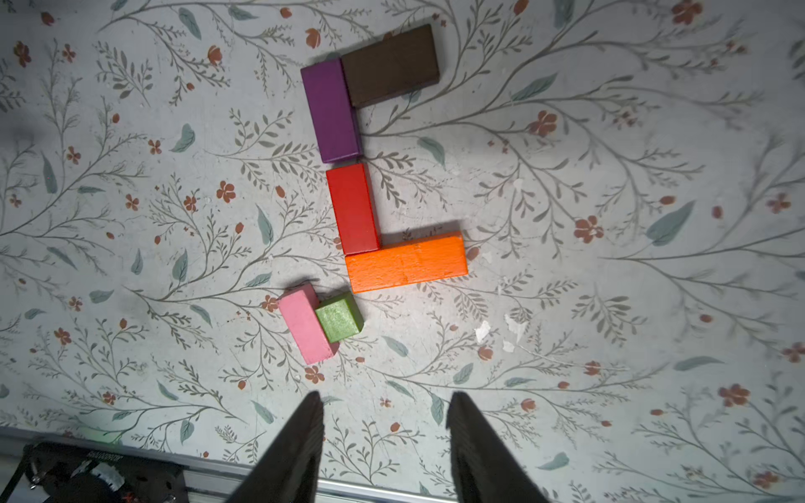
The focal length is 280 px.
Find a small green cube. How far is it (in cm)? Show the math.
Position in the image: (339, 317)
Opposite edges: (331, 298), (348, 336)
Size in the image = √((348 - 331)² + (336 - 298)²) = 42 px
Actual size ≈ 3.3 cm
Distance from the camera = focal length · actual size / size in the image = 280 · 3.3 / 42 = 22.0 cm
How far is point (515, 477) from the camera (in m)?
0.061
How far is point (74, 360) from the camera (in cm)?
30.4
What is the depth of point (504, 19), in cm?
17.9
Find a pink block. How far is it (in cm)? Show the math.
Position in the image: (297, 302)
Opposite edges: (292, 291), (325, 358)
Size in the image = √((325 - 292)² + (358 - 291)²) = 75 px
Actual size ≈ 6.1 cm
Distance from the camera = focal length · actual size / size in the image = 280 · 6.1 / 75 = 22.8 cm
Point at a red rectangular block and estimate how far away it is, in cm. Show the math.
Position in the image: (348, 180)
Opposite edges: (335, 214), (372, 205)
Size in the image = √((372 - 335)² + (214 - 205)²) = 38 px
Actual size ≈ 2.8 cm
Distance from the camera = focal length · actual size / size in the image = 280 · 2.8 / 38 = 20.6 cm
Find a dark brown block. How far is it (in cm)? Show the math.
Position in the image: (390, 68)
Opposite edges: (346, 82), (435, 52)
Size in the image = √((435 - 346)² + (82 - 52)²) = 94 px
Actual size ≈ 5.9 cm
Distance from the camera = focal length · actual size / size in the image = 280 · 5.9 / 94 = 17.6 cm
